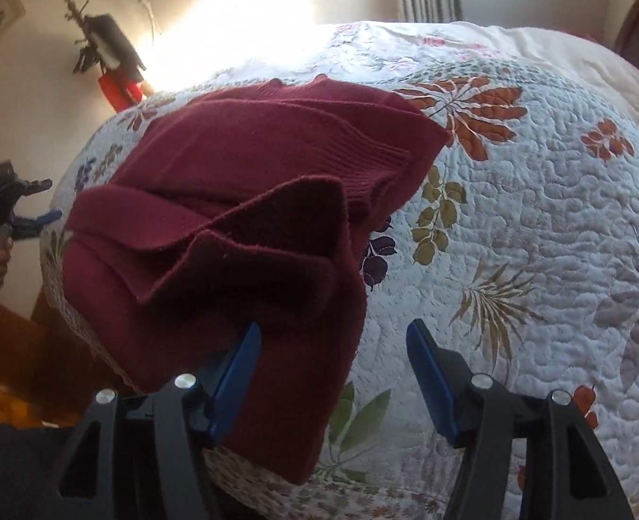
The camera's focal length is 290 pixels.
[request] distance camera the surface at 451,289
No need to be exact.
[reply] About 25 cm.
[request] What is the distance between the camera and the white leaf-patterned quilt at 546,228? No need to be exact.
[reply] About 22 cm.
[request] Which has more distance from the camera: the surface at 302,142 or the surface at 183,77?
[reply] The surface at 183,77.
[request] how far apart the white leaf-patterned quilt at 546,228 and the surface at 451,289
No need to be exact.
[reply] About 12 cm.
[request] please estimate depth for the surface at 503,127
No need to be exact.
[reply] About 26 cm.
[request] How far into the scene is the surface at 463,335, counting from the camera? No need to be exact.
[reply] About 23 cm.
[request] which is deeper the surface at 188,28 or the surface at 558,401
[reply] The surface at 188,28.
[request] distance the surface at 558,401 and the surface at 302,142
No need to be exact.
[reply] About 25 cm.
